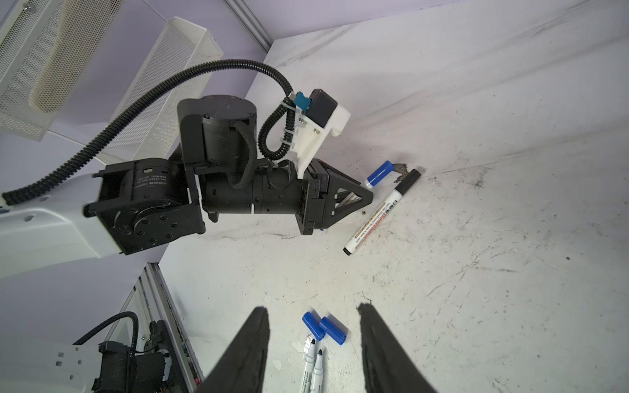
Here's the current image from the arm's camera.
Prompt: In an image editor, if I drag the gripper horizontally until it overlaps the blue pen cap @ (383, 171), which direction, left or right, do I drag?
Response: right

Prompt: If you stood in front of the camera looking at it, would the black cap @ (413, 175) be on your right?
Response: no

